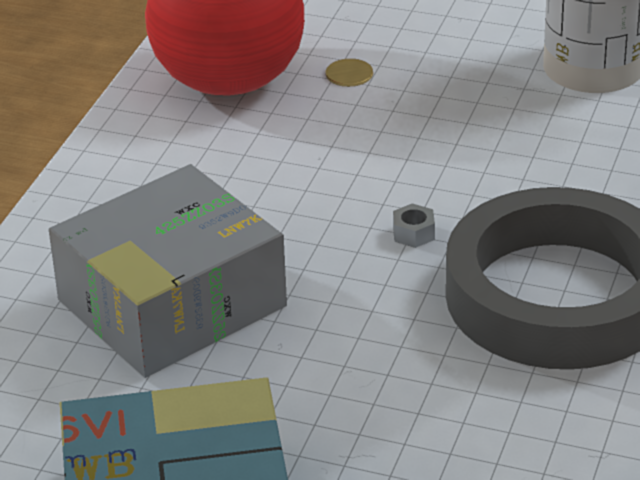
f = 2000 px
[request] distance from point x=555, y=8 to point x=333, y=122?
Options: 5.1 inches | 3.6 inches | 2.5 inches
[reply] 5.1 inches
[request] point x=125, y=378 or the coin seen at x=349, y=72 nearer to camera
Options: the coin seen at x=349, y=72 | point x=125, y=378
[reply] point x=125, y=378
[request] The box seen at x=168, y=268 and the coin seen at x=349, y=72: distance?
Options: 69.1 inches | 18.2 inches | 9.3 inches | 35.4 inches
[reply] 9.3 inches
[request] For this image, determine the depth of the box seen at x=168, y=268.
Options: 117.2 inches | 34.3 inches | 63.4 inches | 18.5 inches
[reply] 34.3 inches
